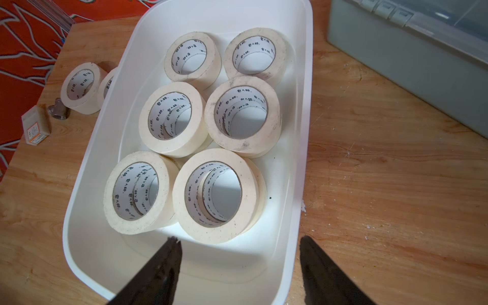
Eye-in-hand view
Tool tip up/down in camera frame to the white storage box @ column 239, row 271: down
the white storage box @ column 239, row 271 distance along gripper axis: 89 millimeters
